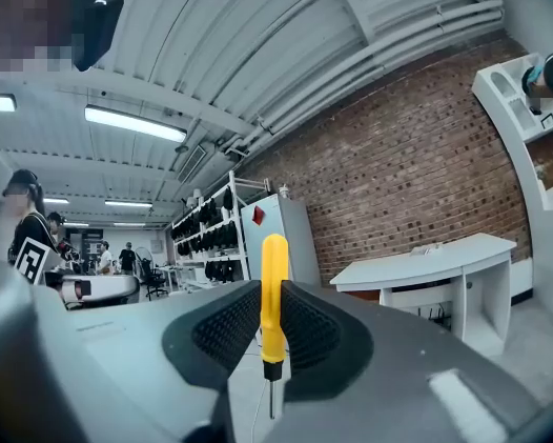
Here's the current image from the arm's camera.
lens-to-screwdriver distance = 0.12 m.
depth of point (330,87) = 1.33 m.
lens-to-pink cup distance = Not in view.
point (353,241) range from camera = 1.57 m.
